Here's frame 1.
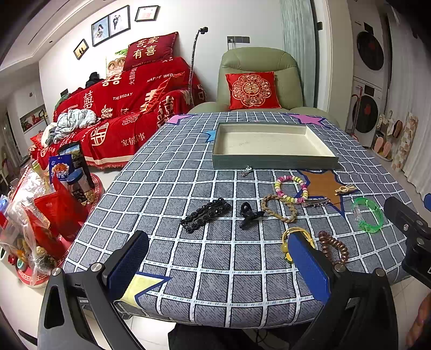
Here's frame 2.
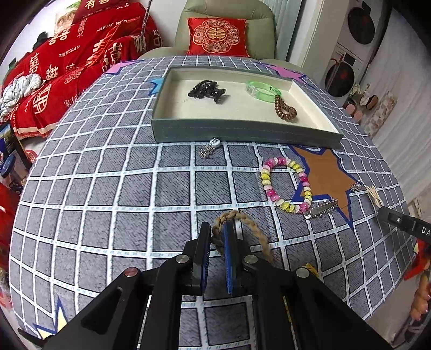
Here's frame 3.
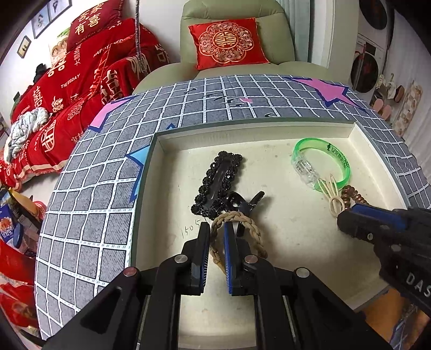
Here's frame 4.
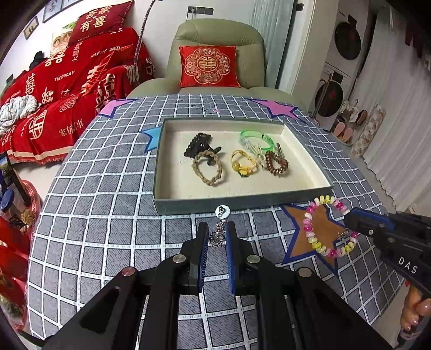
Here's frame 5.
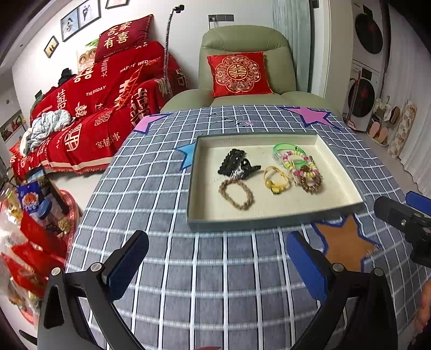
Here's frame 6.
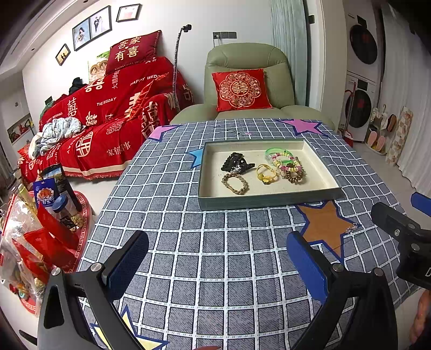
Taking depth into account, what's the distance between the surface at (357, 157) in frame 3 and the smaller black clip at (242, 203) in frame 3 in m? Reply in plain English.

The estimated distance from the smaller black clip at (242, 203) in frame 3 to the surface at (357, 157) in frame 3 is 0.20 m.

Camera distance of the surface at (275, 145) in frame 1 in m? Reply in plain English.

The z-distance from the camera to the surface at (275, 145) in frame 1 is 0.42 m.

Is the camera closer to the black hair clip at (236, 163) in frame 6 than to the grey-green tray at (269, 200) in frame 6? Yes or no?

No

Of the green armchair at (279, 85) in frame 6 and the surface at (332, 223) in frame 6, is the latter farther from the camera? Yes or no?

No

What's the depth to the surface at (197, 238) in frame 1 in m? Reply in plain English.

The surface at (197, 238) in frame 1 lies at roughly 0.23 m from the camera.

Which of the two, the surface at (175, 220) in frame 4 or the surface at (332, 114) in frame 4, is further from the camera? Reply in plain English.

Out of the surface at (175, 220) in frame 4 and the surface at (332, 114) in frame 4, the one further from the camera is the surface at (332, 114) in frame 4.

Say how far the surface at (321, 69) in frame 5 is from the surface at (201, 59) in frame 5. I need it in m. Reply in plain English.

The distance of the surface at (321, 69) in frame 5 from the surface at (201, 59) in frame 5 is about 0.99 m.

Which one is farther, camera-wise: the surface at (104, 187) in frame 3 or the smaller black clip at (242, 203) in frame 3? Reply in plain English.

When the surface at (104, 187) in frame 3 and the smaller black clip at (242, 203) in frame 3 are compared by camera distance, the farther is the surface at (104, 187) in frame 3.

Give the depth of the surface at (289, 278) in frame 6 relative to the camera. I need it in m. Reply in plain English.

Seen from the camera, the surface at (289, 278) in frame 6 lies at a depth of 0.20 m.

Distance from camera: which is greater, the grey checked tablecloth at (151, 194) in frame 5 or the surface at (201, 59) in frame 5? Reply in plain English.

Between the grey checked tablecloth at (151, 194) in frame 5 and the surface at (201, 59) in frame 5, the one lying at greater depth is the surface at (201, 59) in frame 5.

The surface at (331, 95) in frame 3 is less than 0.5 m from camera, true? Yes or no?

Yes

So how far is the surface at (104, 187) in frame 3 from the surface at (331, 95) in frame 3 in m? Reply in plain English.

Between the surface at (104, 187) in frame 3 and the surface at (331, 95) in frame 3, the distance is 0.51 m.

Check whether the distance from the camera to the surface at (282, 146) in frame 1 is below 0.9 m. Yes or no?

Yes

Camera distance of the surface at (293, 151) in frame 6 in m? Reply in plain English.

Looking through the camera, the surface at (293, 151) in frame 6 is about 0.44 m away.

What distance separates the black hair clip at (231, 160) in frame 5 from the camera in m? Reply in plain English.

The black hair clip at (231, 160) in frame 5 is at a depth of 0.32 m.

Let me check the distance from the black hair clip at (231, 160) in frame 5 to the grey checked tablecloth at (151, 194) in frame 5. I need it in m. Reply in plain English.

Going straight from the black hair clip at (231, 160) in frame 5 to the grey checked tablecloth at (151, 194) in frame 5 covers 0.17 m.

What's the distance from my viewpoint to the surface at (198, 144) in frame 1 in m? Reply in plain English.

The estimated depth of the surface at (198, 144) in frame 1 from the camera is 0.46 m.

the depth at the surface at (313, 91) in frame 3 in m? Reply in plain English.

The surface at (313, 91) in frame 3 lies at roughly 0.30 m from the camera.

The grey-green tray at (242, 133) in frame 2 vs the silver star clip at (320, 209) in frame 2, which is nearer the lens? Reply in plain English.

Looking at the grey-green tray at (242, 133) in frame 2 and the silver star clip at (320, 209) in frame 2, what sits nearer the lens is the silver star clip.

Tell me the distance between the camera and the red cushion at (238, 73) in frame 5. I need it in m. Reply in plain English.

Measured from the camera, the red cushion at (238, 73) in frame 5 is 0.95 m away.

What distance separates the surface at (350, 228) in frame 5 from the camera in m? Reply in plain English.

The depth of the surface at (350, 228) in frame 5 is 0.21 m.

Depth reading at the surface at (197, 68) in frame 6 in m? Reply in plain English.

The camera's distance to the surface at (197, 68) in frame 6 comes out to 1.53 m.

